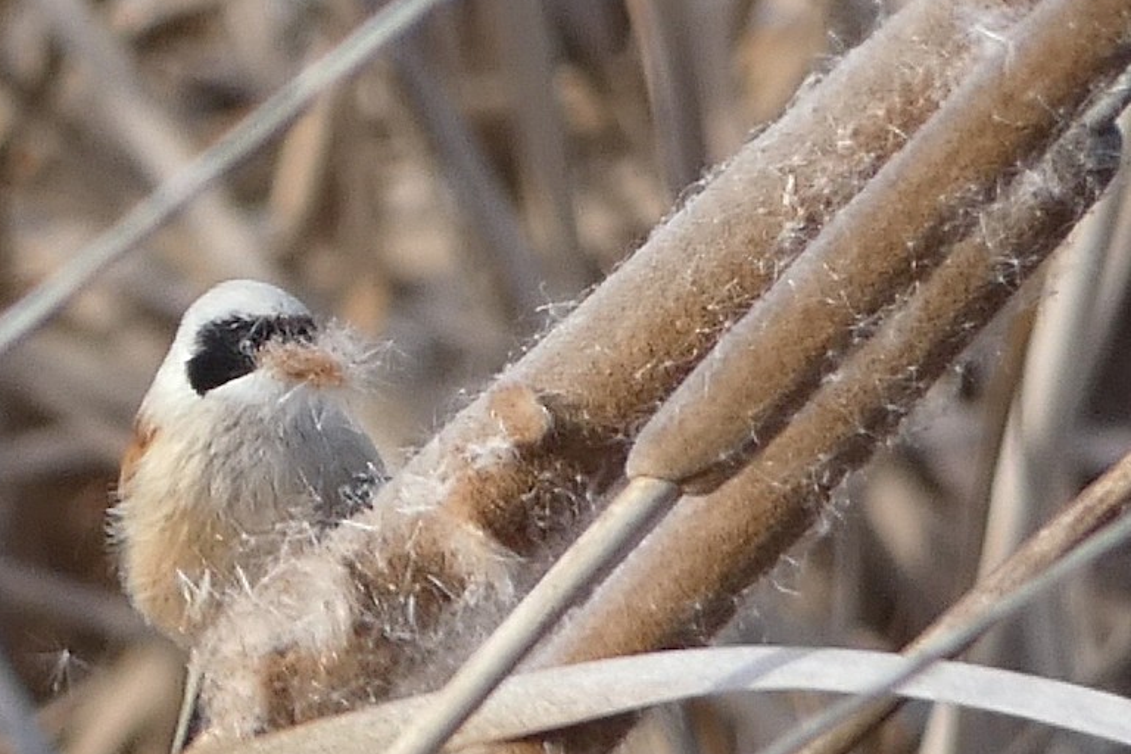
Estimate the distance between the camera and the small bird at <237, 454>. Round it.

Around 53 cm.

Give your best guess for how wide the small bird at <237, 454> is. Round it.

It measures about 4 cm.

